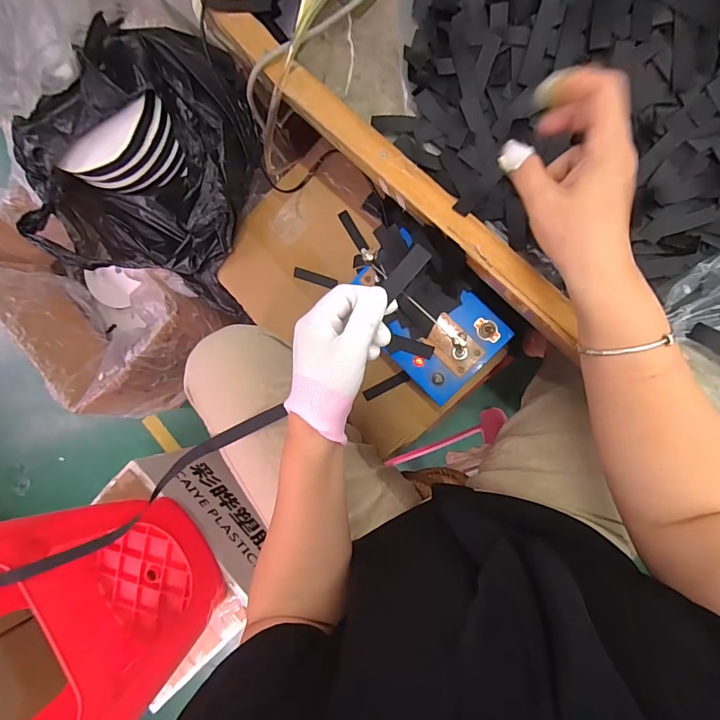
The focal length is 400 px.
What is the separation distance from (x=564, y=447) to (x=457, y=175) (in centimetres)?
31.5

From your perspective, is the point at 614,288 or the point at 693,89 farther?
the point at 693,89

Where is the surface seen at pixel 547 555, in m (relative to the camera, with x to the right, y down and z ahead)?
(0.120, 0.126, 0.244)

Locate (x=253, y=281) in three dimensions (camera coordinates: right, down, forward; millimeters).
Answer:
(-161, -118, 630)

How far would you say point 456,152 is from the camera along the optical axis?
1.267ft

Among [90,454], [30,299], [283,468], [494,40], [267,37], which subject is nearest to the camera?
[283,468]

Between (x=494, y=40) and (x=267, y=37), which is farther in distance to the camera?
(x=267, y=37)

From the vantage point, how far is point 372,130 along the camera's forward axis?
391mm

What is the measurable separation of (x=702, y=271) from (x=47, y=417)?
5.402 feet

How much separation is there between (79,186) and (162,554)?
26.76 inches

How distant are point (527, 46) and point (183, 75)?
1.486ft

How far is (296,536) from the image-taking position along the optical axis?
333mm

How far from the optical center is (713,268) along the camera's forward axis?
327mm

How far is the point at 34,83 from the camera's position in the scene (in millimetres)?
472

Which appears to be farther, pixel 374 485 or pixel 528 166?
pixel 374 485

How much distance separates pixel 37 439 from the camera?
1.32m

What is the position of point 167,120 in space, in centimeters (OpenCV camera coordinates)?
(-27.9, -34.7, 62.3)

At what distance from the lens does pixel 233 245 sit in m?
0.64

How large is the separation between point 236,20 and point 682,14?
1.316 feet

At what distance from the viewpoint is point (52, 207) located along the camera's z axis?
0.64 meters

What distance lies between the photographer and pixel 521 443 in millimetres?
483

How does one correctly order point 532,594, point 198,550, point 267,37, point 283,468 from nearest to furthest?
point 532,594, point 283,468, point 267,37, point 198,550

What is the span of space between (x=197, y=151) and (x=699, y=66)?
0.62 m
